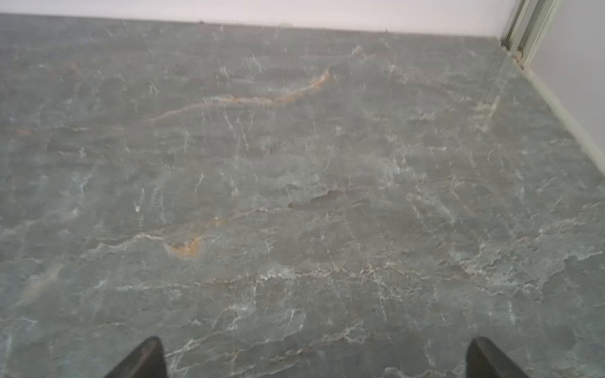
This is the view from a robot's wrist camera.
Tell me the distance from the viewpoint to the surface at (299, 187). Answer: Approx. 24.9cm.
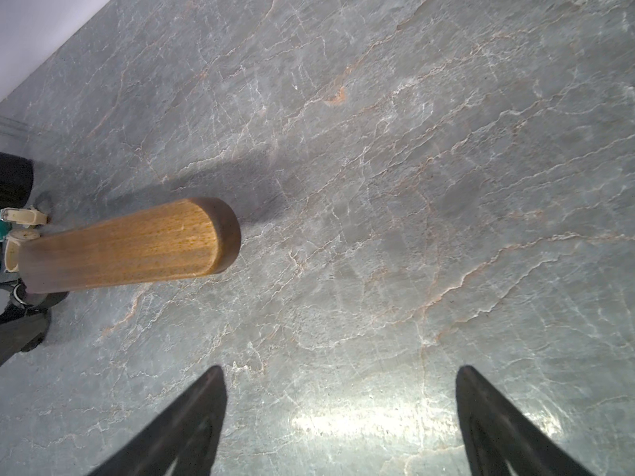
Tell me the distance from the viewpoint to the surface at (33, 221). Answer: Approx. 42.7cm.
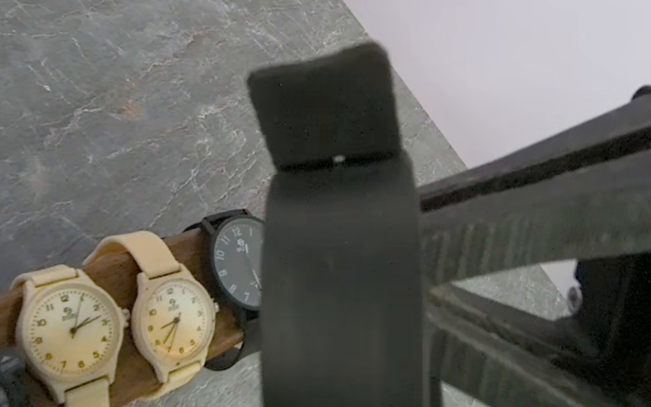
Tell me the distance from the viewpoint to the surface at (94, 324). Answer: Approx. 19.6cm.
